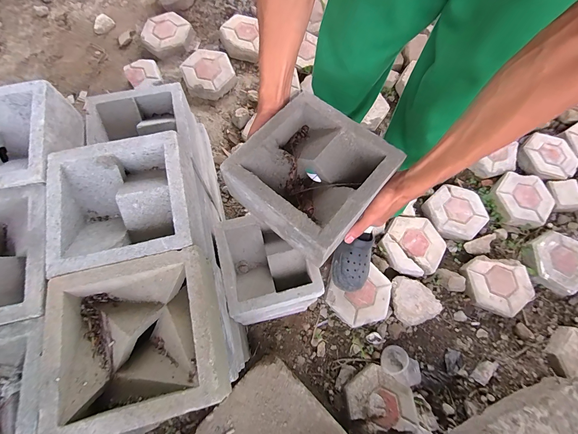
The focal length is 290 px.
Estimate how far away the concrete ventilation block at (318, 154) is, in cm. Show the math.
Endpoints: (348, 117), (264, 224)
Actual size ~ 21.2 cm
Size in pixels = sqrt((348 - 264)**2 + (224 - 117)**2) = 136 px
Distance from the camera = focal length * actual size / size in pixels = 290 * 21.2 / 136 = 45.2 cm
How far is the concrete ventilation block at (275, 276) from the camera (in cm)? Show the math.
Endpoints: (246, 214), (272, 319)
Actual size ~ 23.4 cm
Size in pixels = sqrt((272 - 246)**2 + (319 - 214)**2) = 108 px
Distance from the camera = focal length * actual size / size in pixels = 290 * 23.4 / 108 = 62.8 cm
